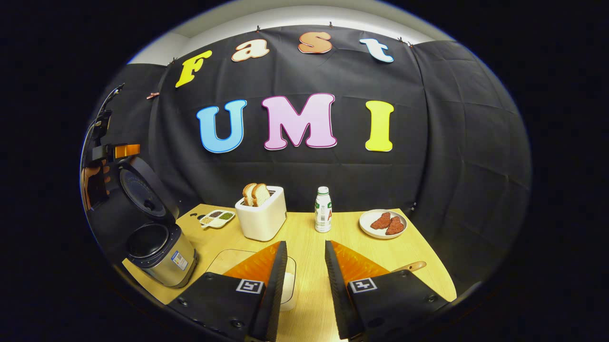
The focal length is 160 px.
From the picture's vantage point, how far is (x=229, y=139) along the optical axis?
710mm

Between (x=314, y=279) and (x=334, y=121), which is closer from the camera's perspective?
(x=314, y=279)

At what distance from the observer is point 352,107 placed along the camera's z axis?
0.688 metres

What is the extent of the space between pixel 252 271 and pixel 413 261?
0.489 m

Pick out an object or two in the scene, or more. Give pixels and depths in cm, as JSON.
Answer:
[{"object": "table", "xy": [306, 260], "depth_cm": 41.0}]

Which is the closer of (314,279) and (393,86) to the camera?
(314,279)

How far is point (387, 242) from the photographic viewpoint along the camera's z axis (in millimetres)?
438

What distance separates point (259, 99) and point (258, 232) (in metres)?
0.700

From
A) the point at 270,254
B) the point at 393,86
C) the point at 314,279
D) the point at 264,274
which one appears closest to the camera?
the point at 264,274

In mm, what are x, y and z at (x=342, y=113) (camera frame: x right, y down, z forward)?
(176, -349, 696)

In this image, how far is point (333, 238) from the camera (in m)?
0.519

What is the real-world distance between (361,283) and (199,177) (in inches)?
37.96

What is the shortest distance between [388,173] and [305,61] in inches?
33.52

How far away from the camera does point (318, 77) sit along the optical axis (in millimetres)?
646

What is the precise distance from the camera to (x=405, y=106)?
0.675 meters

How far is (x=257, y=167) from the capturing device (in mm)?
759

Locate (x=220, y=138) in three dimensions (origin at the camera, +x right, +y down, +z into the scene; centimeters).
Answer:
(-47.2, -22.1, 70.6)

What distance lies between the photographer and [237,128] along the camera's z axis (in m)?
0.698
